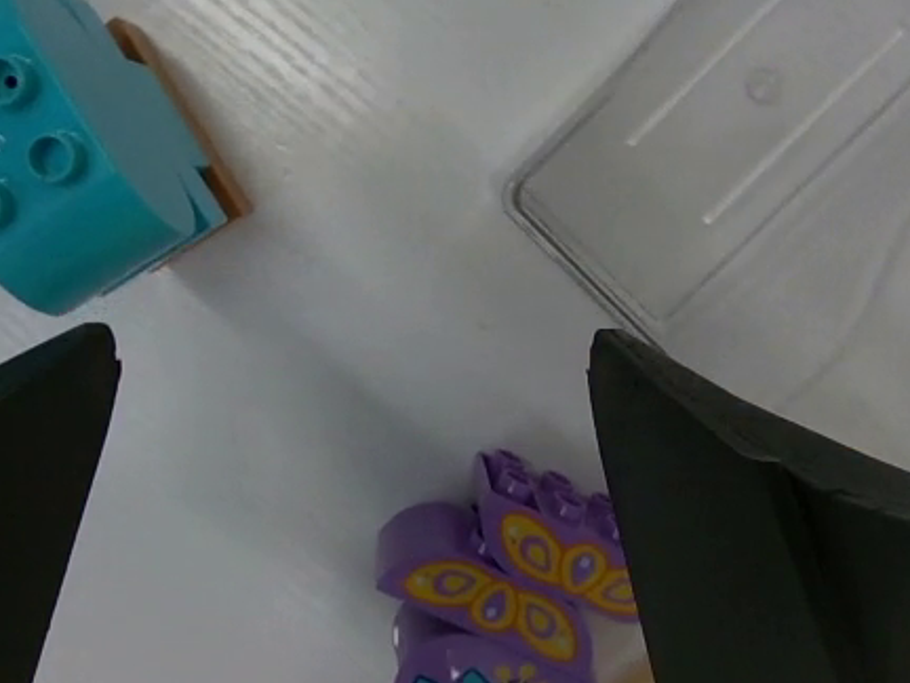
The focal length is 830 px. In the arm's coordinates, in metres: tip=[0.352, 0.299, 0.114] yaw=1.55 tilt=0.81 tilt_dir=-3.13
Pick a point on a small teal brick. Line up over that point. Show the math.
Small teal brick: at (51, 144)
Spot straight below the gripper: (374, 283)
Offset right in the picture: about -0.054 m
Offset up in the picture: about 0.036 m
Picture right, in the arm's axes = (cos(yaw), sin(yaw)) = (cos(1.55), sin(1.55)) = (0.021, 1.000)
Picture up, in the arm's axes = (-sin(yaw), cos(yaw)) = (-1.000, 0.021)
Move = offset right * picture right + offset up * picture up = -0.054 * (0.021, 1.000) + 0.036 * (-1.000, 0.021) = (-0.037, -0.053) m
New position = tip + move = (0.352, 0.299) + (-0.037, -0.053) = (0.315, 0.246) m
Length of the move = sqrt((-0.037)^2 + (-0.053)^2) = 0.065 m
Already lined up (within 0.02 m)? 0.065 >= 0.02, so no
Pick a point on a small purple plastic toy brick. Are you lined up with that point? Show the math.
Small purple plastic toy brick: at (552, 538)
Spot straight below the gripper: (374, 283)
Offset right in the picture: about 0.049 m
Offset up in the picture: about -0.064 m
Picture right, in the arm's axes = (cos(yaw), sin(yaw)) = (cos(1.55), sin(1.55)) = (0.021, 1.000)
Picture up, in the arm's axes = (-sin(yaw), cos(yaw)) = (-1.000, 0.021)
Move = offset right * picture right + offset up * picture up = 0.049 * (0.021, 1.000) + (-0.064) * (-1.000, 0.021) = (0.065, 0.048) m
New position = tip + move = (0.352, 0.299) + (0.065, 0.048) = (0.417, 0.347) m
Length of the move = sqrt(0.065^2 + 0.048^2) = 0.081 m
Lined up (within 0.02 m)? 0.081 >= 0.02, so no
